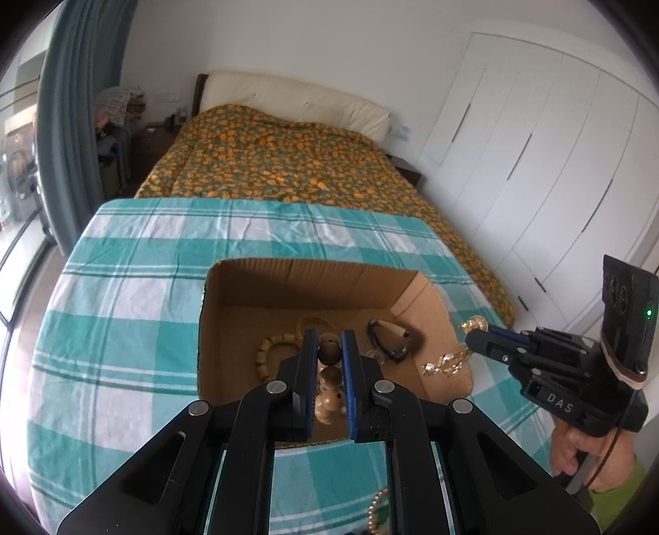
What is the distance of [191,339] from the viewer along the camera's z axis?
277mm

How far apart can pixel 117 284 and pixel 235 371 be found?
0.754 ft

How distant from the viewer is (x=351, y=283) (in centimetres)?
34.5

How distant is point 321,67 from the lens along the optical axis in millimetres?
1636

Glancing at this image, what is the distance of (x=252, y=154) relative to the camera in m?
1.437

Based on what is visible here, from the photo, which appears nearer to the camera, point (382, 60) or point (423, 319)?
point (423, 319)

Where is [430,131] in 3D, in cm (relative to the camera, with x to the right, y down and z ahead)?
(114.6, -156.7, 233.8)

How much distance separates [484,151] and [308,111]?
157.1 cm

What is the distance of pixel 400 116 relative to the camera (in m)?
2.153

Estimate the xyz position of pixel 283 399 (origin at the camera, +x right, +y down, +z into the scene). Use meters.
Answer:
(-0.014, 0.041, 0.075)

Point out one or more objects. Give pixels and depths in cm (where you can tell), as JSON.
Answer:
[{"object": "open cardboard box", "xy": [247, 296], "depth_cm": 31.6}, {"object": "wooden bead bracelet", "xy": [330, 371]}, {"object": "teal checked tablecloth", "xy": [124, 264], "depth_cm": 31.1}]

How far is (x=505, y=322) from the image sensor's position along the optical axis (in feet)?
3.320

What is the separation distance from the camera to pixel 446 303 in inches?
18.62

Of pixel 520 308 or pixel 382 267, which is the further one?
pixel 520 308

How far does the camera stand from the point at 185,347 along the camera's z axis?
0.267 meters

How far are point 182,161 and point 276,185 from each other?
23.44 inches

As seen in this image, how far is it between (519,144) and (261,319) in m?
2.257

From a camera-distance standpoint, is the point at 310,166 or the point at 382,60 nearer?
the point at 310,166
